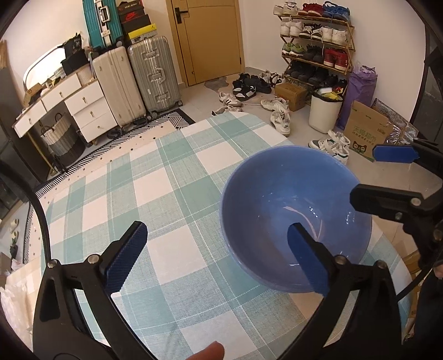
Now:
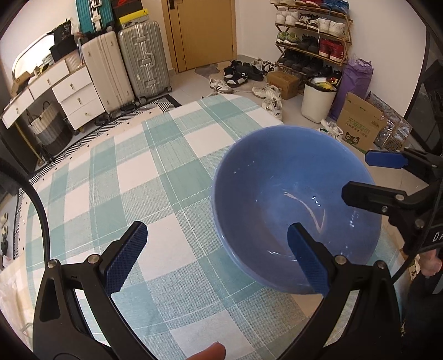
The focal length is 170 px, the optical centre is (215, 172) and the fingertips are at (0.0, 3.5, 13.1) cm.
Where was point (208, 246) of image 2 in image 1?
[217, 253]
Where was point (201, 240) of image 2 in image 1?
[211, 248]
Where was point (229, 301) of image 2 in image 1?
[234, 303]
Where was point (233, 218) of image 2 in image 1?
[239, 228]
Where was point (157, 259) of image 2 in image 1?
[170, 265]
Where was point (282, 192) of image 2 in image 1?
[285, 205]
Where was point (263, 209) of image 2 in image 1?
[267, 221]
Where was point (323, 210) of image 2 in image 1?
[320, 220]
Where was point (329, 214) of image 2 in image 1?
[329, 223]
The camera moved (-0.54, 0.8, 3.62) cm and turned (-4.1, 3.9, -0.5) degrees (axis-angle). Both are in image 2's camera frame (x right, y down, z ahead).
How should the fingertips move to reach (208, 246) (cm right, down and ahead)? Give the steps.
In image 1: (217, 253)
Lens distortion: small
Without the rotation = (217, 253) rotated by (4.1, -3.9, 0.5) degrees = (205, 239)
Parallax in y = 239 − 246 = -7 px, too small to triangulate
Estimated depth ≈ 25.8 cm
Right of the camera ≈ -1.1 cm
Down from the camera ≈ 12.1 cm
From the fingertips = (right, down, depth) − fingertips = (-1.1, 12.1, 25.8) − (0.0, 3.5, 13.1) = (-1.1, 8.6, 12.7) cm
Would the fingertips close on that exact spot? no
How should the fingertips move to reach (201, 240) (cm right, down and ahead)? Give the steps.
In image 1: (211, 248)
Lens distortion: small
Without the rotation = (211, 248) rotated by (4.1, -3.9, 0.5) degrees = (199, 234)
Parallax in y = 234 − 240 = -6 px, too small to triangulate
Estimated depth ≈ 26.5 cm
Right of the camera ≈ -2.4 cm
Down from the camera ≈ 11.4 cm
From the fingertips = (right, down, depth) − fingertips = (-2.4, 11.4, 26.5) − (0.0, 3.5, 13.1) = (-2.4, 7.9, 13.4) cm
Would the fingertips close on that exact spot? no
